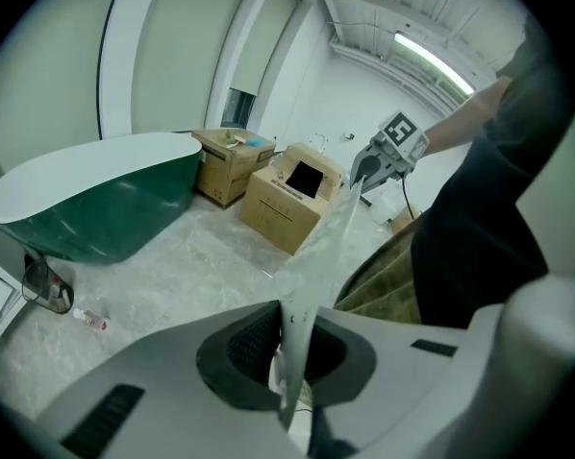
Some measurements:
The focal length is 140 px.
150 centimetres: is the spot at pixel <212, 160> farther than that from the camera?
no
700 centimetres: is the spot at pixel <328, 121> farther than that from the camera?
no
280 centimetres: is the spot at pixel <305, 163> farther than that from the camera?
no
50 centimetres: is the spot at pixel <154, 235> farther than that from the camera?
yes
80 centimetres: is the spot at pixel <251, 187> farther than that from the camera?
yes
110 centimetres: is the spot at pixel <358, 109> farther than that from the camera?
yes
